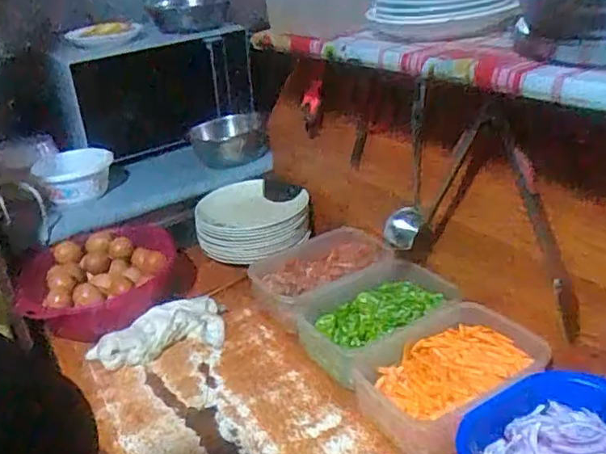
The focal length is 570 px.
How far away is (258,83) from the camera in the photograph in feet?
4.387

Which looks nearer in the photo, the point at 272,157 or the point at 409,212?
the point at 409,212

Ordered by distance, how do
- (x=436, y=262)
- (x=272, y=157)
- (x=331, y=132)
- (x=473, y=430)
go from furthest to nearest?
(x=272, y=157), (x=331, y=132), (x=436, y=262), (x=473, y=430)

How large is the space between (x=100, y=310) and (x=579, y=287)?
684mm

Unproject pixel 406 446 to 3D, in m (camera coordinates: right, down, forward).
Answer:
(0.122, 0.262, 0.699)

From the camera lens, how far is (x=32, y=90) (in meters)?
1.353

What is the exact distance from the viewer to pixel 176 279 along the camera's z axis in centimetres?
113.7

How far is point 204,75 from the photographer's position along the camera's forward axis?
1.424 m

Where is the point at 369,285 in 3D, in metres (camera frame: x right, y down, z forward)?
(0.105, 0.094, 0.932)

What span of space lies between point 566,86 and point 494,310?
0.400 m

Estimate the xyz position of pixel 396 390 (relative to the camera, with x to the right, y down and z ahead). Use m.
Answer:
(0.117, 0.208, 0.742)

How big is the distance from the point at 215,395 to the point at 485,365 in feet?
1.214

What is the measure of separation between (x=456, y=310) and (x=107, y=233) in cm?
64.3

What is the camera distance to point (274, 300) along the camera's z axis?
0.904m

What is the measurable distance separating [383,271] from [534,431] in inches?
13.32

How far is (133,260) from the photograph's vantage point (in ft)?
3.421

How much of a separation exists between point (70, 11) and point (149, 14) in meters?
0.199

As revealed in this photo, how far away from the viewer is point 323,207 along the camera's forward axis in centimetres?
120.4

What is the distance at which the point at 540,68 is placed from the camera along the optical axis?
1.698 ft

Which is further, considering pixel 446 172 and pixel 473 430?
pixel 446 172

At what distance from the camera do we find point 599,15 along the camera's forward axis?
45.2cm

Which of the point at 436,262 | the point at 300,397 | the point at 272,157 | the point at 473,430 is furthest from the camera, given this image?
the point at 272,157

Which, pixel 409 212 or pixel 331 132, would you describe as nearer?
pixel 409 212
